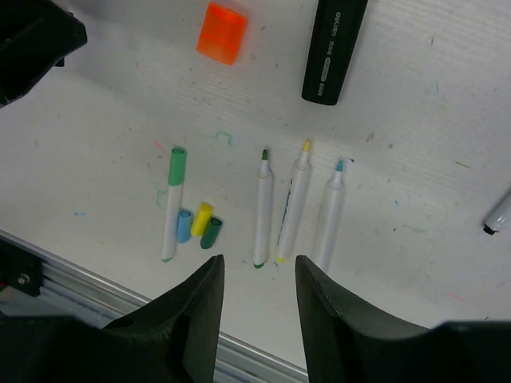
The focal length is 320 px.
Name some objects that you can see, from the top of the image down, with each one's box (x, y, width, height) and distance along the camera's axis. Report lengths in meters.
1. black whiteboard eraser: [302, 0, 66, 105]; 0.176 m
2. orange block: [196, 2, 52, 63]; 0.199 m
3. white marker: [276, 140, 35, 123]; 0.232 m
4. green marker cap: [168, 147, 19, 39]; 0.260 m
5. white marker: [162, 148, 25, 114]; 0.257 m
6. white marker: [253, 149, 20, 120]; 0.242 m
7. white marker: [312, 160, 32, 113]; 0.247 m
8. yellow marker cap: [191, 202, 23, 34]; 0.274 m
9. blue marker cap: [176, 209, 17, 34]; 0.283 m
10. green marker cap: [200, 217, 23, 32]; 0.277 m

